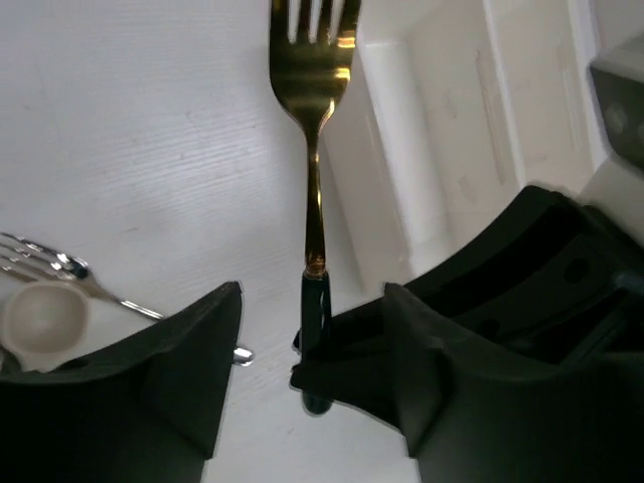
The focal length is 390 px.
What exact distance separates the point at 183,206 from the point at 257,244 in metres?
0.066

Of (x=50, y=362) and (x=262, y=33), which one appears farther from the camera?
(x=262, y=33)

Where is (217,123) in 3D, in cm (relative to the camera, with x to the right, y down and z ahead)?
(-8.5, -9.9, 31.2)

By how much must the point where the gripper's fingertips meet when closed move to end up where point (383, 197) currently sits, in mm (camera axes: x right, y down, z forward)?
(51, -54, 150)

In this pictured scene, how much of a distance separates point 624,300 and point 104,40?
33.0cm

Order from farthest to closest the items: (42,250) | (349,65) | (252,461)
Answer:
(252,461), (42,250), (349,65)

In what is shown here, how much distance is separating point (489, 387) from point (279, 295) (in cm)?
29.6

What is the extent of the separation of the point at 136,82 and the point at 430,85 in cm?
26.9

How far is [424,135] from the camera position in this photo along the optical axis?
0.410 metres

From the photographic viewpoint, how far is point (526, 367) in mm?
67

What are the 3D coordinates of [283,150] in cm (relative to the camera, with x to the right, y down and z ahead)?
(-3.6, -8.4, 34.0)

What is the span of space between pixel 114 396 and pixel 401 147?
37.5cm

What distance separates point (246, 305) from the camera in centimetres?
32.5

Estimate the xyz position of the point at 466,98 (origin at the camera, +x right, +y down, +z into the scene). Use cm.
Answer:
(13.1, -13.8, 36.1)

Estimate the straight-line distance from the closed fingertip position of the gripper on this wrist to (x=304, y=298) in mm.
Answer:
4

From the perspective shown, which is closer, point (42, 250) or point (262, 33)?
point (42, 250)

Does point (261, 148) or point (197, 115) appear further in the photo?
point (261, 148)

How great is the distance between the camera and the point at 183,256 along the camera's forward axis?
0.301 meters

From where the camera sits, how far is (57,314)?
0.259m

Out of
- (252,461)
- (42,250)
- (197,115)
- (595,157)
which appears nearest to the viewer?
(42,250)

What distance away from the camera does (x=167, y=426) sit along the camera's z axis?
8.0cm

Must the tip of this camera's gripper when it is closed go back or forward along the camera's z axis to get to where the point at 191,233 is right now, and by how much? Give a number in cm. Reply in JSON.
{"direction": "forward", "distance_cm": 15.4}

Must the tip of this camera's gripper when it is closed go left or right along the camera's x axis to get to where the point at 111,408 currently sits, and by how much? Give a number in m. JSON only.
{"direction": "left", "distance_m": 0.027}

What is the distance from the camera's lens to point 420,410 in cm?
9.0

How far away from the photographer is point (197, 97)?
0.304 meters

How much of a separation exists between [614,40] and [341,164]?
0.527 meters

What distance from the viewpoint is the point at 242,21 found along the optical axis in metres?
0.320
